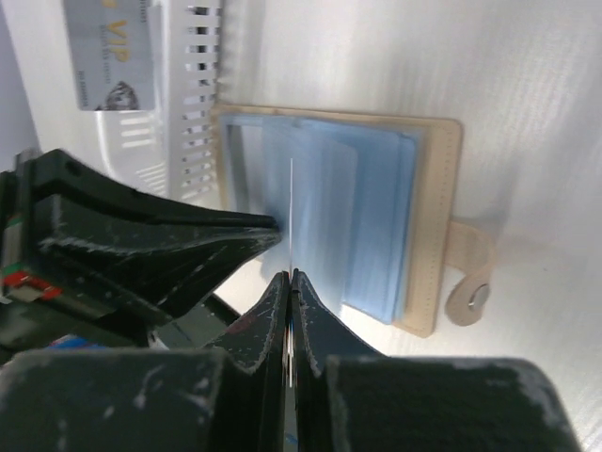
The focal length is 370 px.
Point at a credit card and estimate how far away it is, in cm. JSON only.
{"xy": [107, 30], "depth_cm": 24.4}
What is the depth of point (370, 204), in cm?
17.5
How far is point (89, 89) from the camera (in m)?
0.258
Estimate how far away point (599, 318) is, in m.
0.128
